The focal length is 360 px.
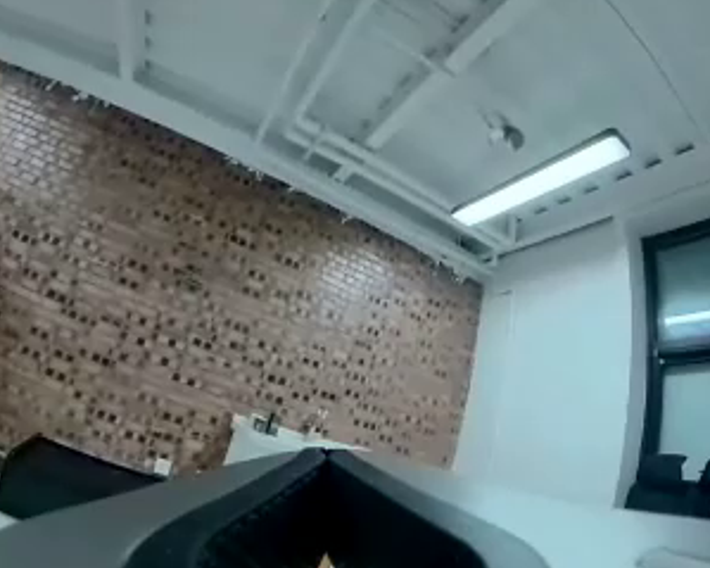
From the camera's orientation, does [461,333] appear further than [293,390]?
Yes

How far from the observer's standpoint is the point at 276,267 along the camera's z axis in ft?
7.741

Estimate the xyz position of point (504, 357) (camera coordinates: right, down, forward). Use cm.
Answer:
(118.7, 58.0, 273.5)

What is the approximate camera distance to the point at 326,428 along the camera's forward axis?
2.292m

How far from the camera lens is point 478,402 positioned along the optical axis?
276.4 cm

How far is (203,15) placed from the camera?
1754 mm

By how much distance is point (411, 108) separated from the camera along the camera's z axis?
6.350 ft

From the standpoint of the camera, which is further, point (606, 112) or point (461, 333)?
point (461, 333)

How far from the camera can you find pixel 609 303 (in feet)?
7.003

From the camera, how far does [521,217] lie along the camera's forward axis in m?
2.926

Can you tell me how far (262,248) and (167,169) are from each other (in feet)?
2.736

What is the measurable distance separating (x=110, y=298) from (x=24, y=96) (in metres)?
1.617

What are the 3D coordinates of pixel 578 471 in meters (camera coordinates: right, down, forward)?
(1.356, 1.116, 1.858)

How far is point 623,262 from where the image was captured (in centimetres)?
212.9

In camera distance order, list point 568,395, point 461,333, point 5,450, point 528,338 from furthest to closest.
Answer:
point 461,333
point 528,338
point 568,395
point 5,450

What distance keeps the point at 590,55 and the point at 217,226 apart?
2.370 m

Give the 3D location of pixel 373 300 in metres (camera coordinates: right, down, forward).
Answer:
(0.143, 0.124, 2.668)

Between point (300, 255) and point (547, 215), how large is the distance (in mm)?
1990

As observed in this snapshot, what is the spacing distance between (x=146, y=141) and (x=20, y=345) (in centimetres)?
152.3

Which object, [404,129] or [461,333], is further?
[461,333]

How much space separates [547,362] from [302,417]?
1.732 m

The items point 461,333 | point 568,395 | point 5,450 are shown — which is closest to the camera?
point 5,450

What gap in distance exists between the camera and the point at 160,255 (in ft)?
6.592
